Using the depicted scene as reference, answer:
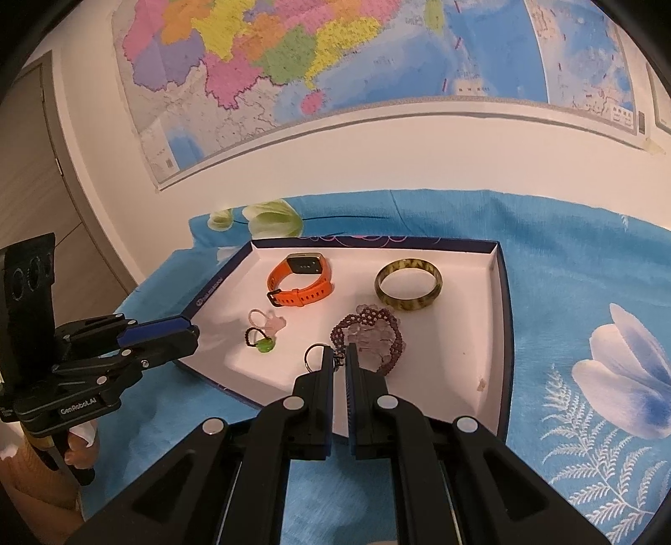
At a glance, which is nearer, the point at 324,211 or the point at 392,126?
the point at 392,126

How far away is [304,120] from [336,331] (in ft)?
0.88

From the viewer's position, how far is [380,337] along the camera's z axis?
17.9 cm

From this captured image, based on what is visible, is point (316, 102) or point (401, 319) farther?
point (316, 102)

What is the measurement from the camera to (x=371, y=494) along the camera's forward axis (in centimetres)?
11.2

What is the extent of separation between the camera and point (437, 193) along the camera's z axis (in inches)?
10.60

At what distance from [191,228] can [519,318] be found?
0.61 meters

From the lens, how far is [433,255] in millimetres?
233

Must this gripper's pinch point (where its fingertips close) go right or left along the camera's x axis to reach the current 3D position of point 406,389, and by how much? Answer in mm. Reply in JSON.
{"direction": "right", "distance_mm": 45}

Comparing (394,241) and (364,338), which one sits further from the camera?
(394,241)

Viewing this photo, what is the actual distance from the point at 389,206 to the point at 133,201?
2.761 ft

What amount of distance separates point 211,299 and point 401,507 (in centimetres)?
28.6

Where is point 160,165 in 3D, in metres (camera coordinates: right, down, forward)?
(-0.417, -0.296, 0.450)

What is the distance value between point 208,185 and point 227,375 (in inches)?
15.71

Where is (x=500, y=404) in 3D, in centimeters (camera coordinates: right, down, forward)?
(9.2, 6.4, 11.3)

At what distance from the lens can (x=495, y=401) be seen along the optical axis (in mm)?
123

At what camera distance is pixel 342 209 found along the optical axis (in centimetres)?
32.9

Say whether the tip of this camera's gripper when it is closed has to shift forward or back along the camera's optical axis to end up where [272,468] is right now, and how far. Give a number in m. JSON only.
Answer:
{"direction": "back", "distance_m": 0.077}

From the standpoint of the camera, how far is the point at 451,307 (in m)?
0.20

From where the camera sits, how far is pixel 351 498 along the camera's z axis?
0.11 meters

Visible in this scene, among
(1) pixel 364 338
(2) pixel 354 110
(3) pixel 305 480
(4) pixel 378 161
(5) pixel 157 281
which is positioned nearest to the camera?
(3) pixel 305 480

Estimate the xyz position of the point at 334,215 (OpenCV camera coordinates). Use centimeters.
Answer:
(-0.4, -10.1, 33.7)

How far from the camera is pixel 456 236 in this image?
269 mm

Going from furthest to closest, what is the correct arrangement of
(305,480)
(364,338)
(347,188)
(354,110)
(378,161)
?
(347,188)
(378,161)
(354,110)
(364,338)
(305,480)

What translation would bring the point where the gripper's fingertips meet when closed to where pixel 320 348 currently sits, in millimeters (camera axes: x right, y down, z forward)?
(-15, 10, 74)

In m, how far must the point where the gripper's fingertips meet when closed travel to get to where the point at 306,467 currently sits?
0.08

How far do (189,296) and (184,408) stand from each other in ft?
0.60
